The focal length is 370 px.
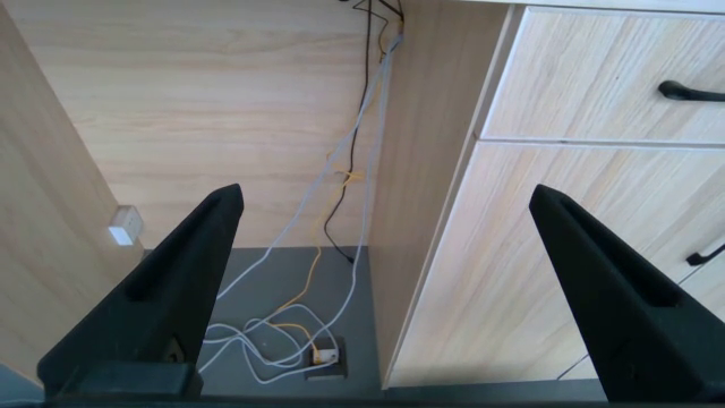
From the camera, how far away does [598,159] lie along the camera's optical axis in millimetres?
406

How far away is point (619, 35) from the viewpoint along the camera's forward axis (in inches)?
12.13

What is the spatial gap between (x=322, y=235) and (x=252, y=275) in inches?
9.52

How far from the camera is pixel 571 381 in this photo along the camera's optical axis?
35.96 inches

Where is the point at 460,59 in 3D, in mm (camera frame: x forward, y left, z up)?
(403, -103, 165)

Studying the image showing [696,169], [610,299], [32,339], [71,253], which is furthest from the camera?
[71,253]

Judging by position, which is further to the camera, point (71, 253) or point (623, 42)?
point (71, 253)

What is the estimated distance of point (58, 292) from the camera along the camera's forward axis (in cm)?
81.5

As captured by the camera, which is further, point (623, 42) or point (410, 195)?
point (410, 195)

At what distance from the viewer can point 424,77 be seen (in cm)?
55.0

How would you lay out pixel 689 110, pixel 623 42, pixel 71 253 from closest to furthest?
pixel 623 42 → pixel 689 110 → pixel 71 253

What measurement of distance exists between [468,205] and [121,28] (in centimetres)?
73.4

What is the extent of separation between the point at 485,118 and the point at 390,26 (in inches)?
18.24

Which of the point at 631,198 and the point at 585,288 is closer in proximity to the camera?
the point at 585,288

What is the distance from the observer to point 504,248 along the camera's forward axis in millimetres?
515

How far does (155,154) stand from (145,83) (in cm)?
19.2

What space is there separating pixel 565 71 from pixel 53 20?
0.88 meters

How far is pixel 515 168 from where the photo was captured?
407 millimetres

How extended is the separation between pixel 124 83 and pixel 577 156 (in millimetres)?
862

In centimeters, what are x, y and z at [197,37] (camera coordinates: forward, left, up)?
(74.5, 32.5, 34.8)

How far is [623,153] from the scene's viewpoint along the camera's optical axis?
0.40 m

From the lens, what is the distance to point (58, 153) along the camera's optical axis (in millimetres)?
811

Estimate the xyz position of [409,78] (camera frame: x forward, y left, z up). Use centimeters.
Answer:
(64.1, -7.8, 22.9)
